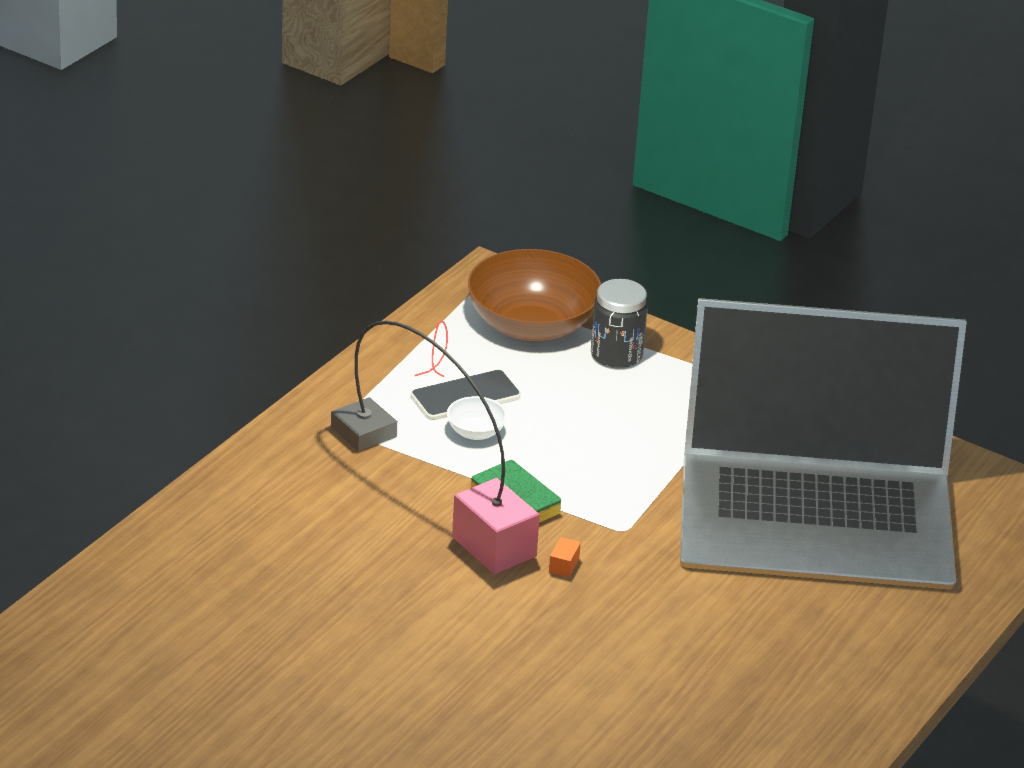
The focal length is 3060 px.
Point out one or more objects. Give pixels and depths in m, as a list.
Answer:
- block [564, 557]: 3.949 m
- laptop [821, 444]: 4.158 m

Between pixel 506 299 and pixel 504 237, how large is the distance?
1.767 metres

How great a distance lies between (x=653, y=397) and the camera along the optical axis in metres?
4.298

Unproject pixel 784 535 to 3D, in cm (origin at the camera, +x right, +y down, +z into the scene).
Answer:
(36.0, 20.0, 403.4)

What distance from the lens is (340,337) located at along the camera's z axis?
5897 mm

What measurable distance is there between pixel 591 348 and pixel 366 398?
35.7 cm

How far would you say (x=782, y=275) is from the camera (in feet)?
20.208

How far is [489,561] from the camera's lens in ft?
12.962

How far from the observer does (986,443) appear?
5.722 meters

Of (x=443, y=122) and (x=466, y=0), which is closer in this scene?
(x=443, y=122)

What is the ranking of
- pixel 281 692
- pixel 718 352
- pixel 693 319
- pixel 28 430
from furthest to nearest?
1. pixel 693 319
2. pixel 28 430
3. pixel 718 352
4. pixel 281 692

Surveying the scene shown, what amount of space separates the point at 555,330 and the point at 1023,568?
2.485ft

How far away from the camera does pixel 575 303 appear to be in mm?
4449

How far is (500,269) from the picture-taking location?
14.654 ft

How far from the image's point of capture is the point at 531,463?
13.633 feet

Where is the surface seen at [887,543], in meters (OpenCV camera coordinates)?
(0.495, 0.210, 4.032)

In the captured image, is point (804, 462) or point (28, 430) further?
point (28, 430)

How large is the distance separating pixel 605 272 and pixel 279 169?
0.756m
